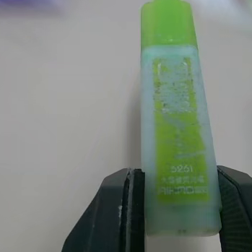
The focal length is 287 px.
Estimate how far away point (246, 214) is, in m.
0.07
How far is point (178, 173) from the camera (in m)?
0.09
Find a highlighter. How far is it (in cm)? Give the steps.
Location: (177, 120)
Edge pixels: (140, 118), (208, 114)
Apparent size = √((208 - 140)² + (118 - 114)²) = 68 px
Real size ≈ 2.4 cm
Distance from the camera = focal length · real size / apparent size = 287 · 2.4 / 68 = 10.1 cm
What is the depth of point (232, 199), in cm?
7.6
